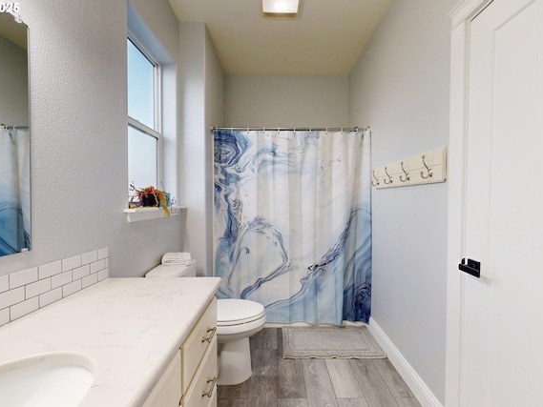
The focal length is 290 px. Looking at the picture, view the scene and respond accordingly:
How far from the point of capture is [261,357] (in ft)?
6.95

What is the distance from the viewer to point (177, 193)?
2295mm

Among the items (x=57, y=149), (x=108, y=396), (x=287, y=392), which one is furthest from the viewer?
(x=287, y=392)

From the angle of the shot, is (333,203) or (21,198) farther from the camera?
(333,203)

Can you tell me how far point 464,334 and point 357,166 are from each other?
159 centimetres

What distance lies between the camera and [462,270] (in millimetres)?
1218

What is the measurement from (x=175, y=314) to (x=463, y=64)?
1.49 metres

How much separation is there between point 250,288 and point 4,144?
2042 mm

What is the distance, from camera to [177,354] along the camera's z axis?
80cm

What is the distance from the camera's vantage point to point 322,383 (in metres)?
1.82

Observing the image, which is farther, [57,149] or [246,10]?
[246,10]

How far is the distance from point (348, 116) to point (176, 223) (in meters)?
2.25

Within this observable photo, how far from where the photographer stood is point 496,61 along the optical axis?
104 centimetres

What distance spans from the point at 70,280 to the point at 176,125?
1.43 meters

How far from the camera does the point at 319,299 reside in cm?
255

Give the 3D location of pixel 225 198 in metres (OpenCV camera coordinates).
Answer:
(-0.40, -0.04, 2.55)

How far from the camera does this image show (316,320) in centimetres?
255

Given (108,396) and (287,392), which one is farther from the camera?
(287,392)

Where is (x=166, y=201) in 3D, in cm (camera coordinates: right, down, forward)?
(-65, -1, 181)

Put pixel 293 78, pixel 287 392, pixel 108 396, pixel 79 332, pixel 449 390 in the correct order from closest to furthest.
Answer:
pixel 108 396, pixel 79 332, pixel 449 390, pixel 287 392, pixel 293 78

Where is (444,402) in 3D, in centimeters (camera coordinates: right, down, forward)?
(85, 98, 139)

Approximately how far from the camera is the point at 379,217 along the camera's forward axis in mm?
2312

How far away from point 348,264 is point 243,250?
938 mm
